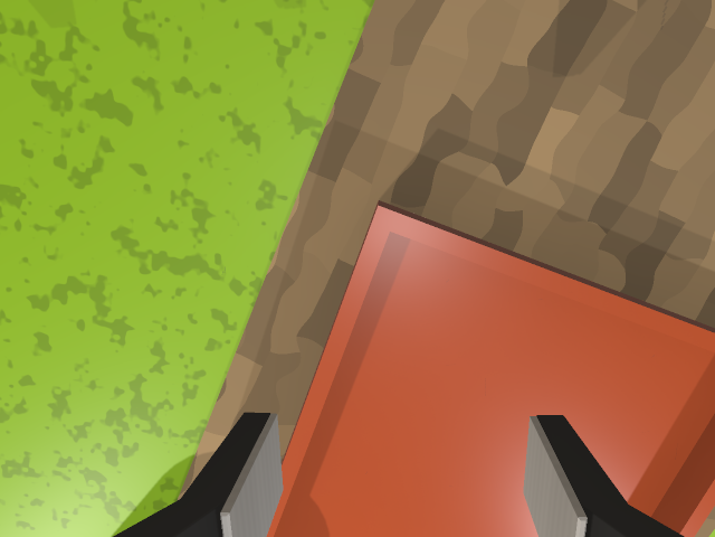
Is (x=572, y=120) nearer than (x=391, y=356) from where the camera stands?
Yes

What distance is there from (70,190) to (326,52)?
0.110 metres

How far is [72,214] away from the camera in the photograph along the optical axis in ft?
0.593

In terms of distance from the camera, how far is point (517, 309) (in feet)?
0.577

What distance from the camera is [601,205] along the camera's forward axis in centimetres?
16.6

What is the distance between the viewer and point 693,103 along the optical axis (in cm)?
15.5

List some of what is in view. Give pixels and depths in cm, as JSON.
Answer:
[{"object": "tray", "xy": [495, 366], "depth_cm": 18.2}]

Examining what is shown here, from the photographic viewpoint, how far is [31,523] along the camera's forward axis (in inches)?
8.59

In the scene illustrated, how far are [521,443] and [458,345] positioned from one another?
5.6 cm

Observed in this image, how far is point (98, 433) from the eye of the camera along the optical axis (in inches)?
8.05

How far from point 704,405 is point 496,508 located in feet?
0.339

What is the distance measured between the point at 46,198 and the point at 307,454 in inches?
5.74

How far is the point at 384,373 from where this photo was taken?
0.186 meters

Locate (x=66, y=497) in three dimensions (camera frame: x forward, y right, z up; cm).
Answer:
(21.4, -13.0, -10.4)

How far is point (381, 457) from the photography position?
0.196m

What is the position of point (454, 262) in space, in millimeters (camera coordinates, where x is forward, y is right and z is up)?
(172, 39, 2)
